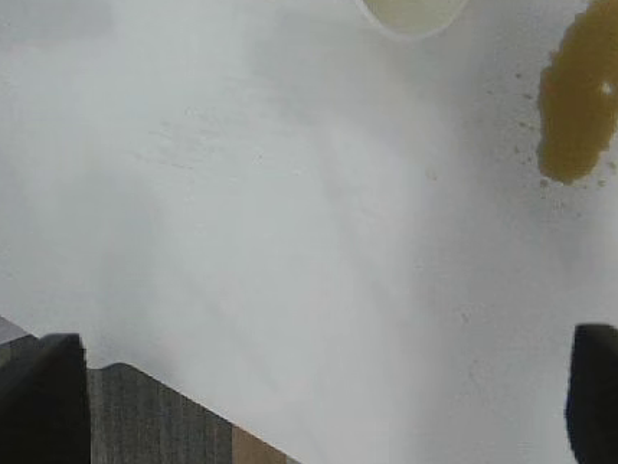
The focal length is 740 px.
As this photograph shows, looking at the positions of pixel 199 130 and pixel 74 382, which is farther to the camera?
pixel 199 130

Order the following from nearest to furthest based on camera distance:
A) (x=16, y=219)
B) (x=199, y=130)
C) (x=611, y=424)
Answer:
(x=611, y=424)
(x=199, y=130)
(x=16, y=219)

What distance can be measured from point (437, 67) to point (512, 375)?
0.141 m

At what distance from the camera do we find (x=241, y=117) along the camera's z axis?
0.401 m

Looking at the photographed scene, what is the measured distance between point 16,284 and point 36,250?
0.046 meters

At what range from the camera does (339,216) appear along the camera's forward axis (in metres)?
0.374

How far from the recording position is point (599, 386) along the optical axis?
0.359ft

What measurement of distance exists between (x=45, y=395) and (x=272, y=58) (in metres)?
0.296

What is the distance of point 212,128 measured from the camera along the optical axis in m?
0.417

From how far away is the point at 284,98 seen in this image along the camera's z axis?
0.380 metres

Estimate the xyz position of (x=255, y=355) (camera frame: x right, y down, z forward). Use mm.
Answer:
(-31, 71, 431)

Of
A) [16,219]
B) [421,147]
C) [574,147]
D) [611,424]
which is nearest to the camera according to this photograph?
[611,424]

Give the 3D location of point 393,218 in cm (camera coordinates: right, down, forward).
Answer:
(4.1, -0.7, 35.3)

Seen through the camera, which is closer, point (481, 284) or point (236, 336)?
point (481, 284)

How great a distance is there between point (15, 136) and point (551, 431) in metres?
0.417

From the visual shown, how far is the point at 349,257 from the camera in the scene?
0.375 m

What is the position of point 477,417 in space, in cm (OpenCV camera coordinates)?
(7.8, 8.5, 34.7)

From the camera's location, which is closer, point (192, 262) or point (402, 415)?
point (402, 415)

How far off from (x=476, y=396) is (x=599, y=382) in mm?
245

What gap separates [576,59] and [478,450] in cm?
18.2

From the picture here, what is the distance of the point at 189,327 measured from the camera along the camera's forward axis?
0.463 metres

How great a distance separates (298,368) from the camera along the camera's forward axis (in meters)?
0.411

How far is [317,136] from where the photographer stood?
372mm
